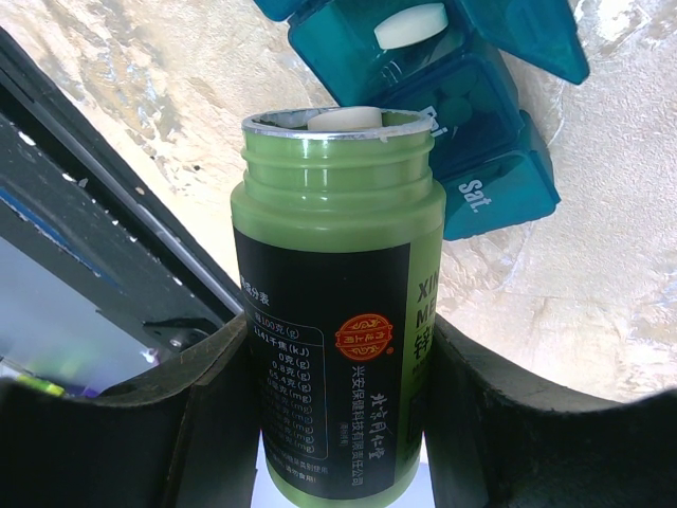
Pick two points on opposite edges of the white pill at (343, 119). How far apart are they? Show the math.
Physical size ≈ 1.8 cm
Edges: (308, 122), (381, 116)
Size in pixels = √((381 - 308)² + (122 - 116)²) = 73 px
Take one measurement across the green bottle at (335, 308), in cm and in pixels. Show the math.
Physical size ≈ 4.6 cm
Edges: (245, 308), (434, 308)
Size in pixels = 434 - 245 = 189 px
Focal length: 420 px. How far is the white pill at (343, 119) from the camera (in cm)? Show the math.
Distance from the camera = focal length × physical size / size in pixels = 420 × 1.8 / 73 = 10.4 cm
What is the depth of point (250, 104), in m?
0.15
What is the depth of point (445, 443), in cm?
10.1
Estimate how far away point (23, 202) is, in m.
0.24
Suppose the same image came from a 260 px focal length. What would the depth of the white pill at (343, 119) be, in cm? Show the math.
Distance from the camera = focal length × physical size / size in pixels = 260 × 1.8 / 73 = 6.4 cm
